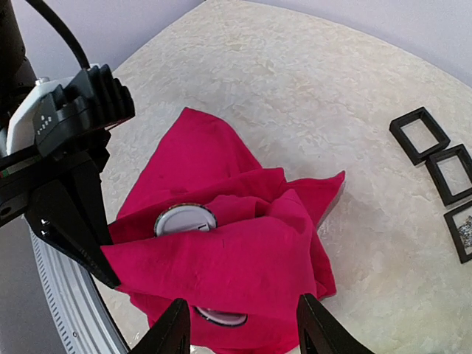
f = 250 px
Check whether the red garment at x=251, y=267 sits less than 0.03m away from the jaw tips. No.
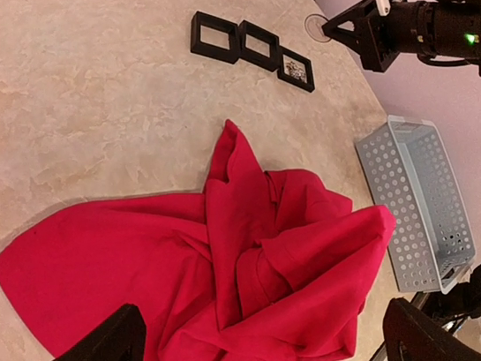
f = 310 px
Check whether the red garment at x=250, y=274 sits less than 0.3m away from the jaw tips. Yes.
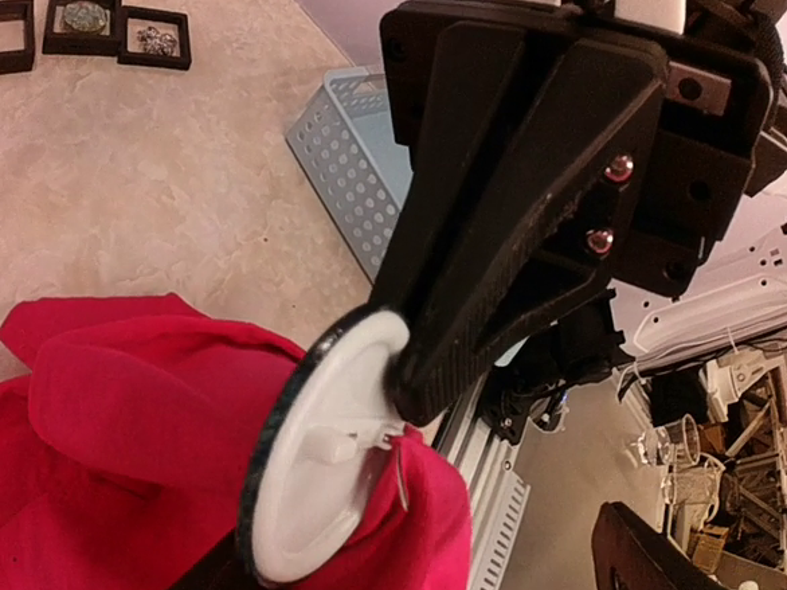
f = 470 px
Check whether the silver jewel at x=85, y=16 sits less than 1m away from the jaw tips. Yes.
